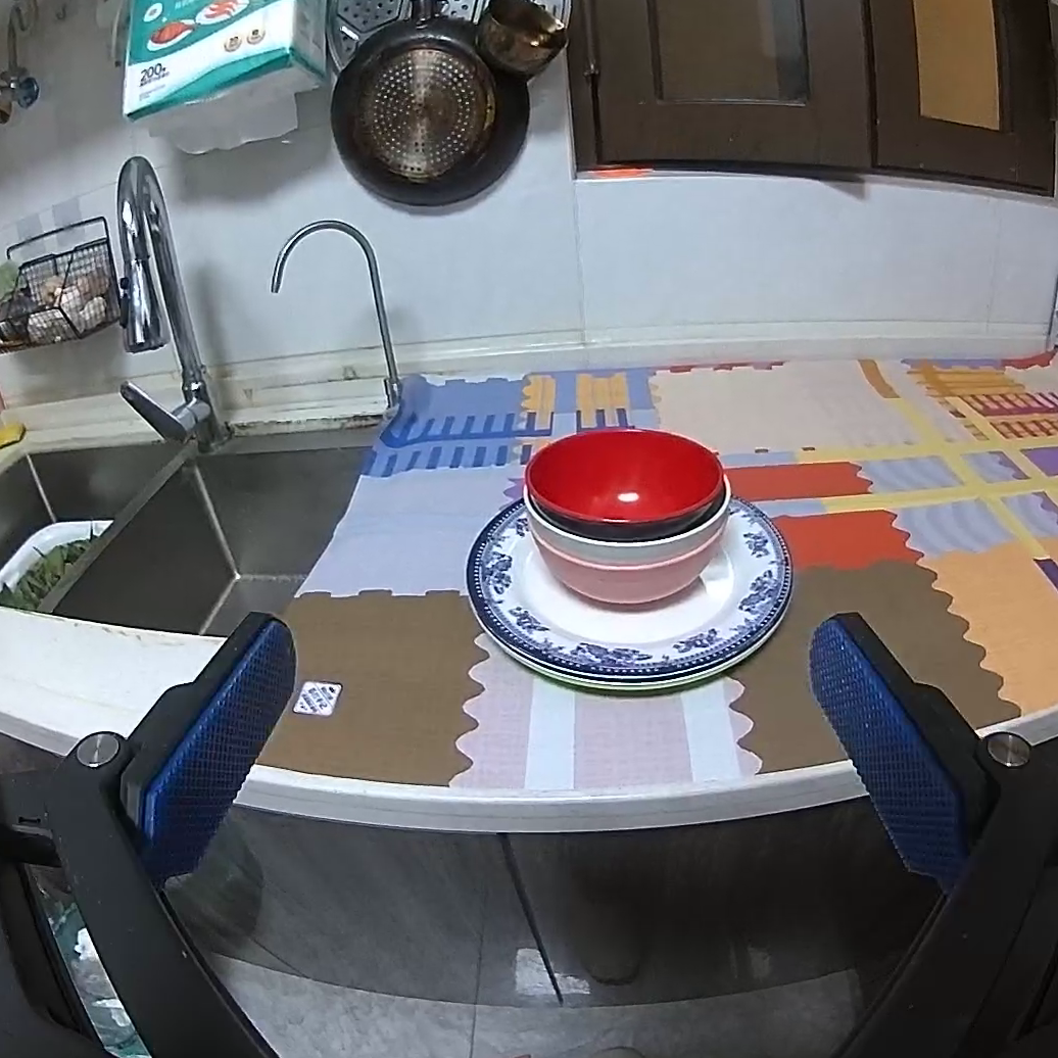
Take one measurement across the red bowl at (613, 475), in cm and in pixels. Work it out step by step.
True size ≈ 12.2 cm
Opposite edges: (525, 476), (723, 476)
Size in pixels = 723 − 525 = 198 px
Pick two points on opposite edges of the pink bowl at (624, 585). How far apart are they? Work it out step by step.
True size ≈ 9.3 cm
Opposite edges: (550, 567), (705, 565)
Size in pixels = √((705 − 550)² + (567 − 565)²) = 155 px
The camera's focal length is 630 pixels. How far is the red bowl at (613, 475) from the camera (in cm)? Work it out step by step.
Distance from the camera = focal length × true size / size in pixels = 630 × 12.2 / 198 = 38.8 cm
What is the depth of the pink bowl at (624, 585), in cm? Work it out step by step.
Distance from the camera = focal length × true size / size in pixels = 630 × 9.3 / 155 = 37.8 cm
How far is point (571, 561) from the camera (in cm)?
35.5
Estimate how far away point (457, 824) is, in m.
0.292
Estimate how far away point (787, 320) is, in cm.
75.3
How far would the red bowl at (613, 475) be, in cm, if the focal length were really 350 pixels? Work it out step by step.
Distance from the camera = focal length × true size / size in pixels = 350 × 12.2 / 198 = 21.6 cm
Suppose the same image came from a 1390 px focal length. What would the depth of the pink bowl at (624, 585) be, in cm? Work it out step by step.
Distance from the camera = focal length × true size / size in pixels = 1390 × 9.3 / 155 = 83.4 cm
